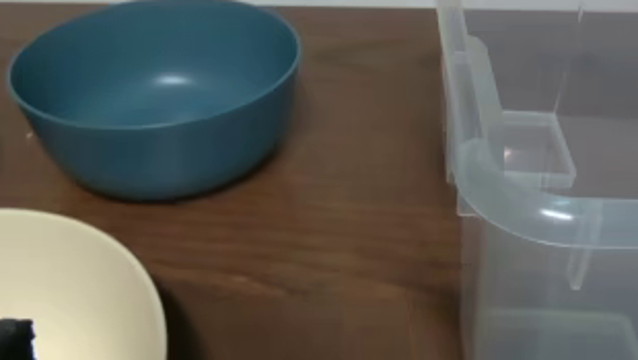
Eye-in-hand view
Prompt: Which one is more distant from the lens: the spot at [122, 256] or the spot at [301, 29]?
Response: spot at [301, 29]

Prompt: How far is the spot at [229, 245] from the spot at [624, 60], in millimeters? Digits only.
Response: 266

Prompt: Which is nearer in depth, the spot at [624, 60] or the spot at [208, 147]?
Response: spot at [208, 147]

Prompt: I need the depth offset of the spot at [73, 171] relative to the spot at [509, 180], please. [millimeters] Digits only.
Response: 188

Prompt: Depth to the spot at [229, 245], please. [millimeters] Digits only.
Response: 354

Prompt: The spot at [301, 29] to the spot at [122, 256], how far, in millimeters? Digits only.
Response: 349

